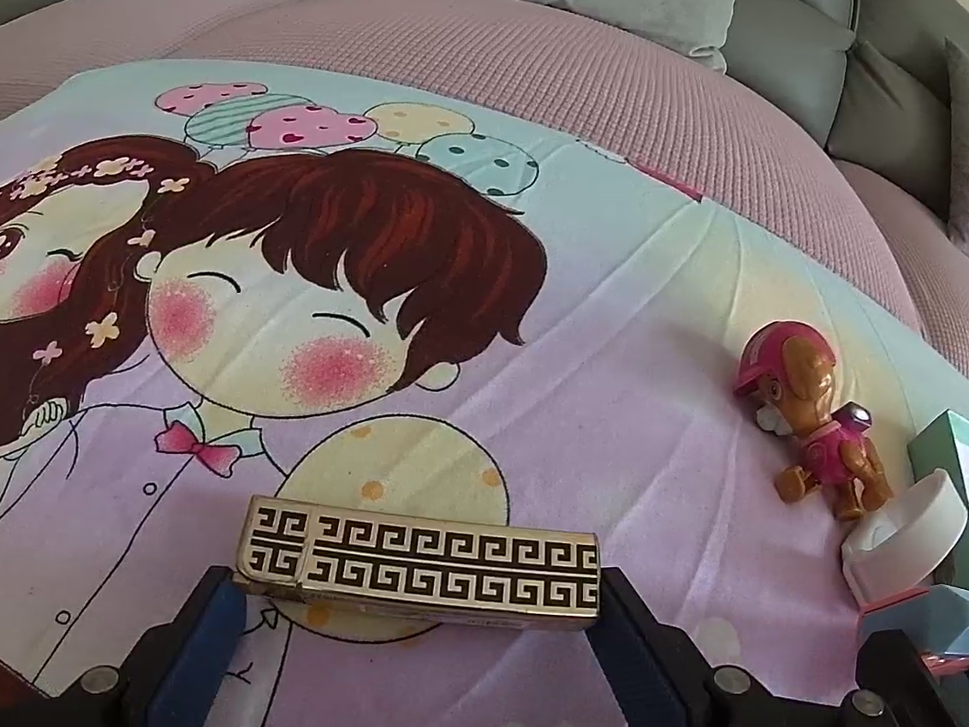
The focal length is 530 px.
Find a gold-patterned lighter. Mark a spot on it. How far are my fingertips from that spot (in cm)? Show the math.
Where the fingertips would meet: at (409, 573), depth ≈ 13.1 cm
Gold-patterned lighter: at (300, 551), depth ≈ 10.7 cm
Forward = object depth − fingertip depth = 10.7 − 13.1 = -2.4 cm
Right of the fingertips ≈ -2.3 cm
Down from the fingertips ≈ -1.1 cm
Total distance = √(forward² + right² + down²) = √((-2.4)² + (-2.3)² + (-1.1)²) = 3.5 cm
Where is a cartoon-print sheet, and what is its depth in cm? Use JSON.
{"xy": [187, 289], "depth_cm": 16.1}
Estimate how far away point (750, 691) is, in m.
0.063
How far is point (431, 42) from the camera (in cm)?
35.6
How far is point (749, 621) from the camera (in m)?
0.125
